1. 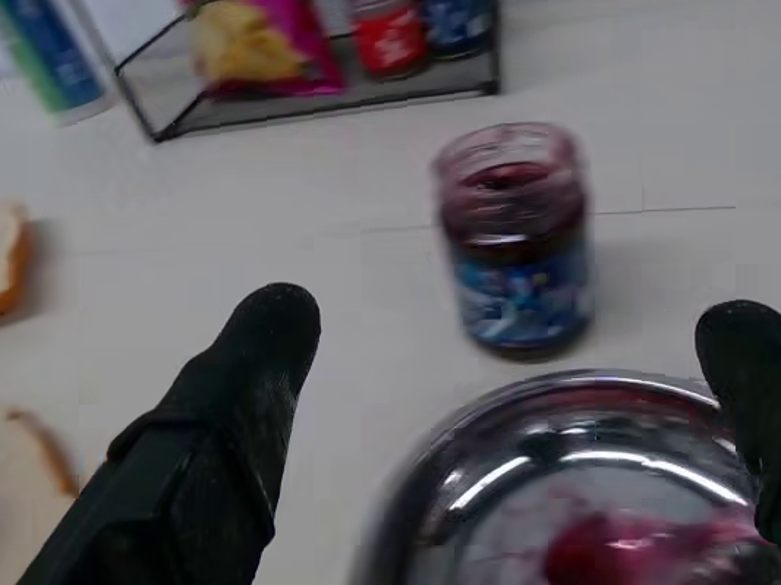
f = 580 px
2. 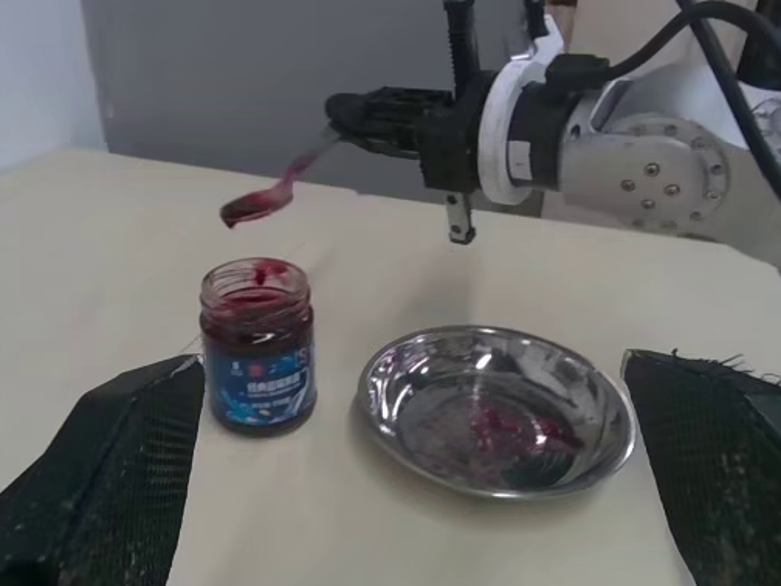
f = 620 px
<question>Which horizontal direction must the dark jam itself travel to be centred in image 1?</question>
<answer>left</answer>
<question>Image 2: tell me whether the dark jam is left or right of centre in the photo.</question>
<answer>left</answer>
